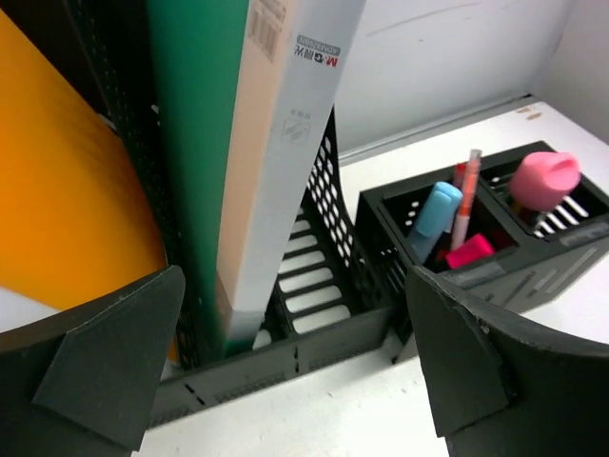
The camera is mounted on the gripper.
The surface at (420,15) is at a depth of 460 mm.
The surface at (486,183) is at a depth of 311 mm.
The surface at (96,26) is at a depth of 260 mm.
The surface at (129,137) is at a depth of 286 mm.
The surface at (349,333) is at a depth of 293 mm.
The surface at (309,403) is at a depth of 319 mm.
